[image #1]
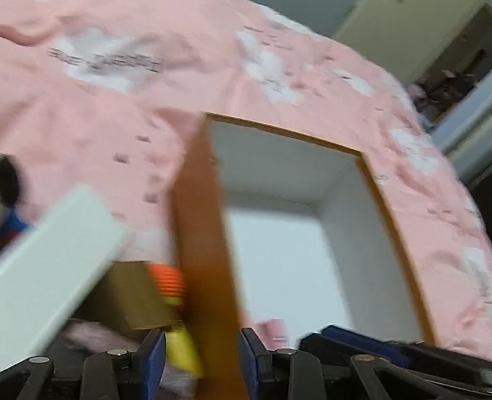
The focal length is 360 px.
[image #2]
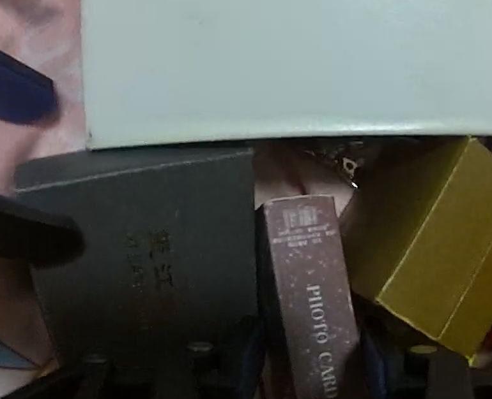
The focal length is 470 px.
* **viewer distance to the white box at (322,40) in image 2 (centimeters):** 13.1
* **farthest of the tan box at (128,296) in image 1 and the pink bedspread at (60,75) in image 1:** pink bedspread
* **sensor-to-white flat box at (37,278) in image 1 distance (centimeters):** 20.8
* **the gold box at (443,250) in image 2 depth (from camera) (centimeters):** 13.2
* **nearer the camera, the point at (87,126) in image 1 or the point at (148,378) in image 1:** point at (148,378) in image 1
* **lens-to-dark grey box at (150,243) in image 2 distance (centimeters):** 14.1
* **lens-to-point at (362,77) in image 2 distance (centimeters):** 13.2
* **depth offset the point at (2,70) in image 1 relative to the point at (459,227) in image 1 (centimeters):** -23.5
